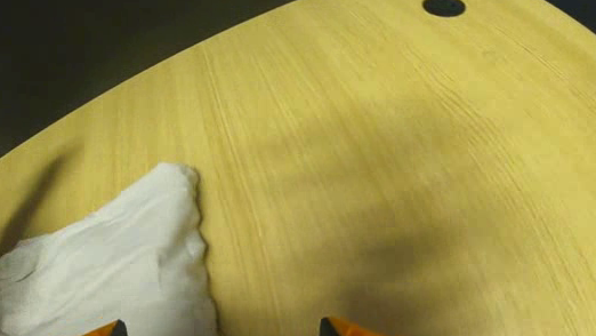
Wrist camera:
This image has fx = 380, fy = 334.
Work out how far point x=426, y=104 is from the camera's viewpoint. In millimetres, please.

approx. 318 millimetres

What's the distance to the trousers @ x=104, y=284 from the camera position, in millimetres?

approx. 245 millimetres

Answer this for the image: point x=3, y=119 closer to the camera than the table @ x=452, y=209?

no

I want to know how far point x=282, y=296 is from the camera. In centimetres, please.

approx. 25.7 centimetres

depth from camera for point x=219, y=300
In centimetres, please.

approx. 26.7 centimetres

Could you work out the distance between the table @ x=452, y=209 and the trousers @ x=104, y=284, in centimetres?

approx. 27.6 centimetres

